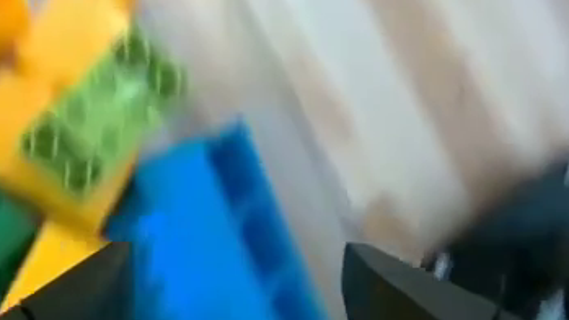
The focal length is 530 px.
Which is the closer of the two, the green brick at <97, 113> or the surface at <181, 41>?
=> The green brick at <97, 113>
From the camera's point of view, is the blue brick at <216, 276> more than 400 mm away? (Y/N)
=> N
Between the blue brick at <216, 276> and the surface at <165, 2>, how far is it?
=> 138 mm
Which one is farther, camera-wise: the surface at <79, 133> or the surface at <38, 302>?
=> The surface at <79, 133>
